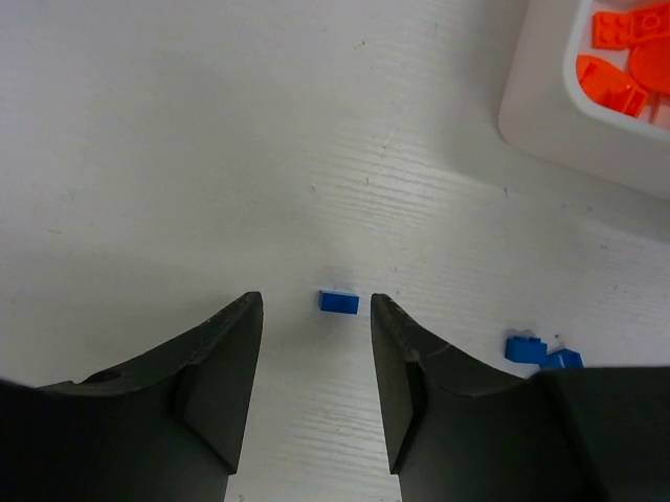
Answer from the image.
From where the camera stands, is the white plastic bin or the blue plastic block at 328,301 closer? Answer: the white plastic bin
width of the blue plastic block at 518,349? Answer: about 1 cm
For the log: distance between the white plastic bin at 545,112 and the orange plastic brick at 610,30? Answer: about 9 cm
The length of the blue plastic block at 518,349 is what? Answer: about 2 cm
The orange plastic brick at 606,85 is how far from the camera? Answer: about 18 cm
